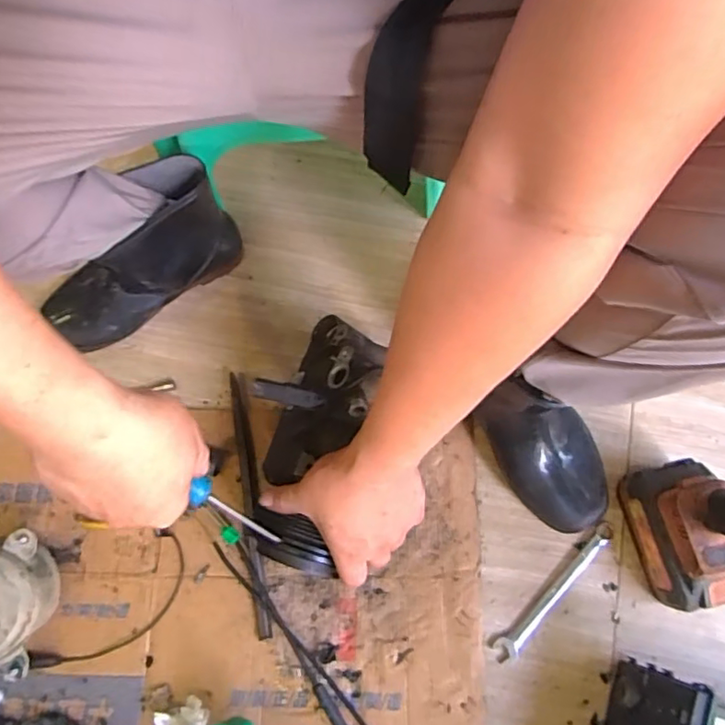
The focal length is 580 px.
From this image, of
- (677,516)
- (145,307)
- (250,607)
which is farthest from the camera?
(145,307)

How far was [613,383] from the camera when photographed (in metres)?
0.406

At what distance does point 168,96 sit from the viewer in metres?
0.341

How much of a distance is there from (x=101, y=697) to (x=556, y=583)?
458 millimetres

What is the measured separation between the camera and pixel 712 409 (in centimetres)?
64.7

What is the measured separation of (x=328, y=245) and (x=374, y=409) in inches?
14.81

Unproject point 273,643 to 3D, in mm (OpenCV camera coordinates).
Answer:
(-87, 275, 575)

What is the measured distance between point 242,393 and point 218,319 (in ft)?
0.325

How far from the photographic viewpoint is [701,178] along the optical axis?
24.6 cm

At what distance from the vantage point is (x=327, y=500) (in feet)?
1.437

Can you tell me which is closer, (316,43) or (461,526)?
(316,43)

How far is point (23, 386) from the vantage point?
25.9cm

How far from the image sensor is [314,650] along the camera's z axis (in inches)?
22.36

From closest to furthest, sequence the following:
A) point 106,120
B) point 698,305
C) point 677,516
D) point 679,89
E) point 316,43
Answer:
point 679,89 < point 698,305 < point 316,43 < point 106,120 < point 677,516

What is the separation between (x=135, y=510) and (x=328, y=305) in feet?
1.340

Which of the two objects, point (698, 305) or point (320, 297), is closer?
point (698, 305)

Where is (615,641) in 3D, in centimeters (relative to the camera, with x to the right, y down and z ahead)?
(25.1, 27.7, 58.0)

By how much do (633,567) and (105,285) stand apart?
62.9 centimetres

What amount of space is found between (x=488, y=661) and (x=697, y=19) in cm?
56.7

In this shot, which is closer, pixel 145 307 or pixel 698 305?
pixel 698 305

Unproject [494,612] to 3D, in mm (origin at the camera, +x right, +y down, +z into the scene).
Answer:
(133, 250, 588)

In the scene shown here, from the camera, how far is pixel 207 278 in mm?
682

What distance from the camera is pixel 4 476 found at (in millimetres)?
630
